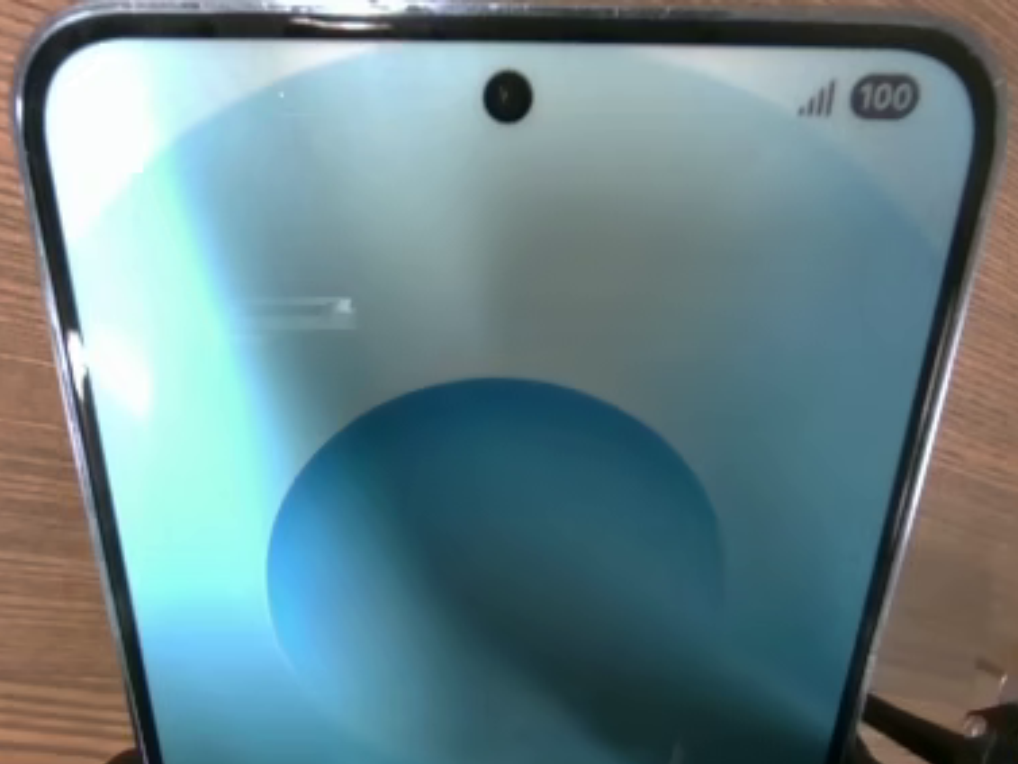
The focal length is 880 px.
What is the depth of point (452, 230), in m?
0.06
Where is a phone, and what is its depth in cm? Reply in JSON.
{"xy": [509, 271], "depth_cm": 6.5}
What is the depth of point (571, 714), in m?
0.08
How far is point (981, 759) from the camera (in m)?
0.23
